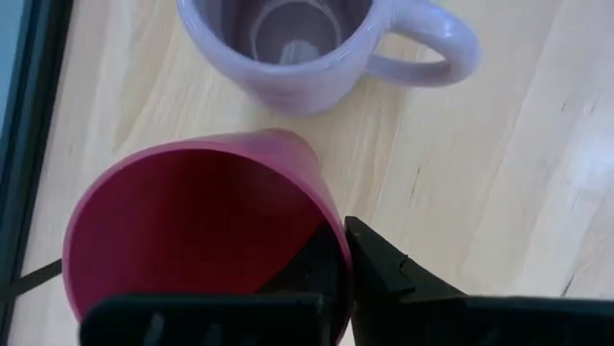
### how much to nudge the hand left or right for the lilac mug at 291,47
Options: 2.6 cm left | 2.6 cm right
2.6 cm left

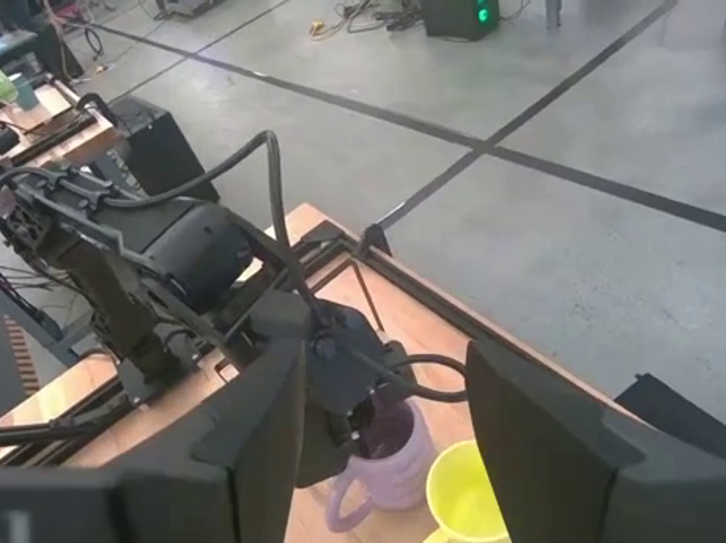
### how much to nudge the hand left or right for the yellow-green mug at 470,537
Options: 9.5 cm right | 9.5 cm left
9.5 cm right

